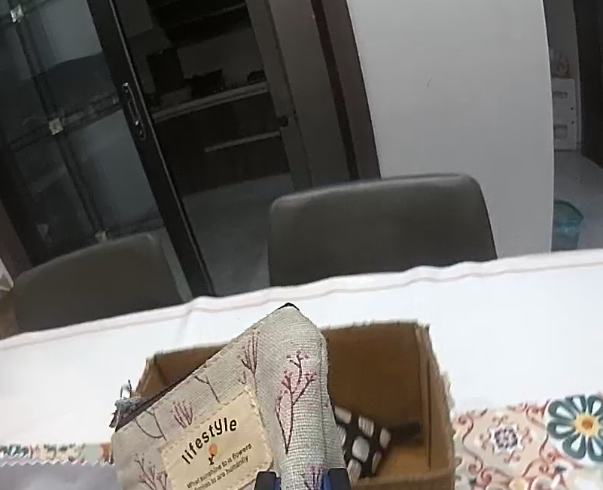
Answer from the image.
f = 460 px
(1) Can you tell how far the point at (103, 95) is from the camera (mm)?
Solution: 1534 mm
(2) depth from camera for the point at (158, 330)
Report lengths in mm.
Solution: 721 mm
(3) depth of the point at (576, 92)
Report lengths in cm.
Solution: 310.4 cm
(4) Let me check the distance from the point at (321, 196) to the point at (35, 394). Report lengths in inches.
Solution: 22.7 in
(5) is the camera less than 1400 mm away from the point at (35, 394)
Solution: yes
